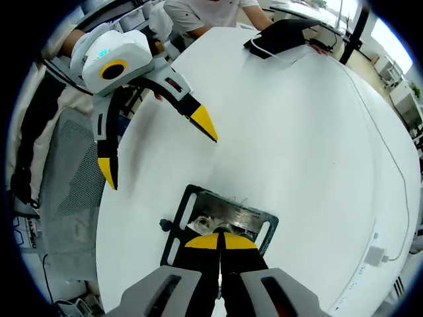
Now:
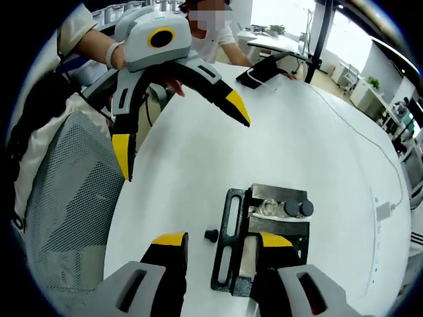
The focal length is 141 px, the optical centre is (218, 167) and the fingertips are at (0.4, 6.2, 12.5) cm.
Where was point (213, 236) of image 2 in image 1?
[165, 226]
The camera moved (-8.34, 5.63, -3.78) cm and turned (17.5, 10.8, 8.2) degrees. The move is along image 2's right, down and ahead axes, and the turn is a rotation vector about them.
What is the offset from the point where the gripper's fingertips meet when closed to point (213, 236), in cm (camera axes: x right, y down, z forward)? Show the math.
Match in image 1: (165, 226)
Lens distortion: too large to triangulate
Depth by eye ≈ 16.9 cm
Right of the camera ≈ -0.6 cm
Down from the camera ≈ 9.0 cm
From the fingertips = (right, down, depth) - fingertips = (-0.6, 9.0, 16.9) - (0.4, 6.2, 12.5) = (-1.0, 2.8, 4.4) cm
Between the fingers? no
